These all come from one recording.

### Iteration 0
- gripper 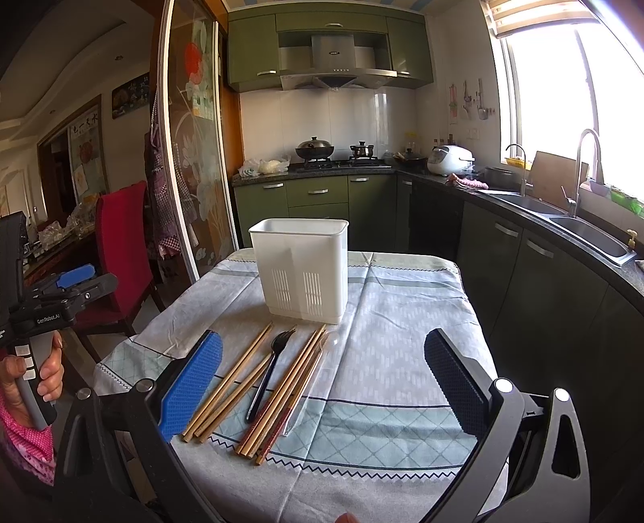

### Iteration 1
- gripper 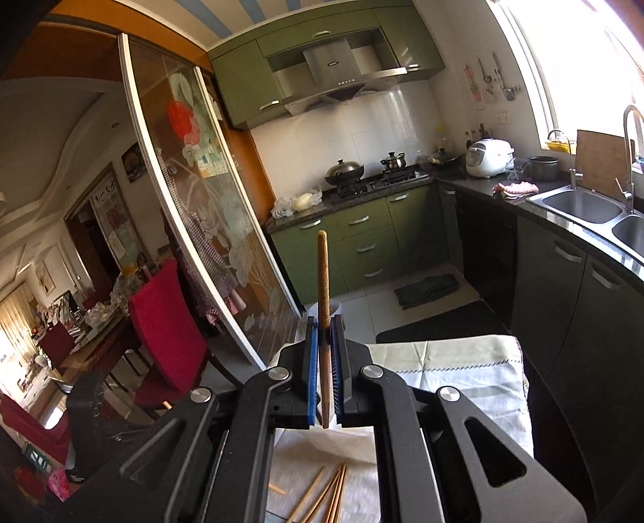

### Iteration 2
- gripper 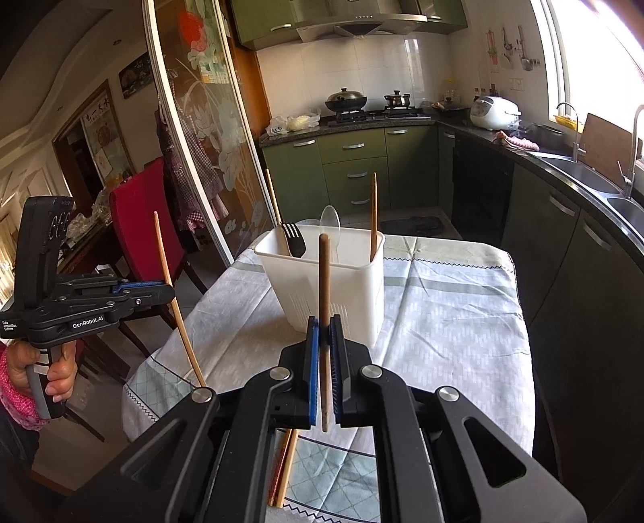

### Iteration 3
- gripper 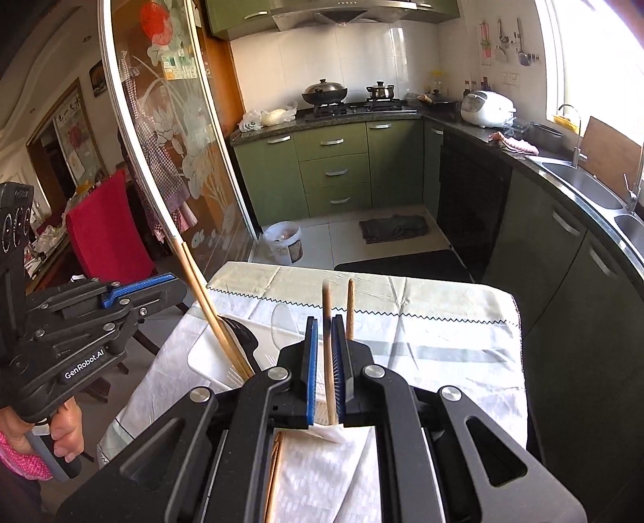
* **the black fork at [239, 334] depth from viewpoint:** 0.220 metres
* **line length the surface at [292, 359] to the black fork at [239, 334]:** 0.148 metres
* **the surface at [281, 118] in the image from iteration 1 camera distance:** 1.884 metres
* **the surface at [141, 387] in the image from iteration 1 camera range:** 1.064 metres
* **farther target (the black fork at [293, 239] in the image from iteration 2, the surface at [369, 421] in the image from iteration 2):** the black fork at [293, 239] in the image from iteration 2
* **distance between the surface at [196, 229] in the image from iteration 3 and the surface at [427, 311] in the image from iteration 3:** 1.002 metres
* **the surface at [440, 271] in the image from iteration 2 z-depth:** 0.413 metres
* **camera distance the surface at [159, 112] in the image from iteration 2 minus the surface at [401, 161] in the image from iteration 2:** -0.735 metres
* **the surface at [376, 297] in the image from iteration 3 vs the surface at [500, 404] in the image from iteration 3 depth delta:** 0.180 metres
